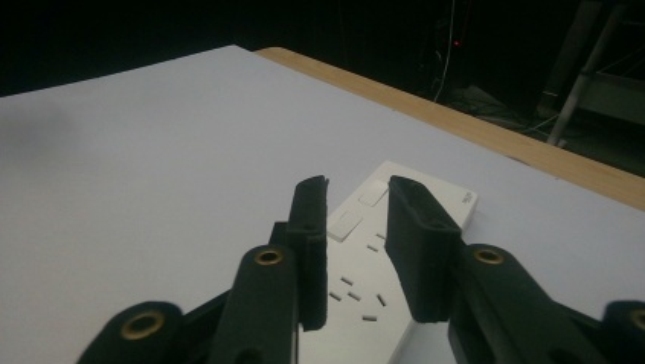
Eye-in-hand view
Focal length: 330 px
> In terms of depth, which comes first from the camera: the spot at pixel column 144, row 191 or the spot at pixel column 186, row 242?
The spot at pixel column 186, row 242
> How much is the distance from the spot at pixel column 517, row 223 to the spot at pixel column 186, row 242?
10.6 inches
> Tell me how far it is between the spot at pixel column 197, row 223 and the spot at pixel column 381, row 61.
64.8 inches
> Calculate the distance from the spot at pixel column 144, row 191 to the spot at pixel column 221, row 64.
13.7 inches
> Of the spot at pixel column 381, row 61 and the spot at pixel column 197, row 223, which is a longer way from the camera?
The spot at pixel column 381, row 61
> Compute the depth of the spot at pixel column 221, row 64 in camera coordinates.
22.8 inches
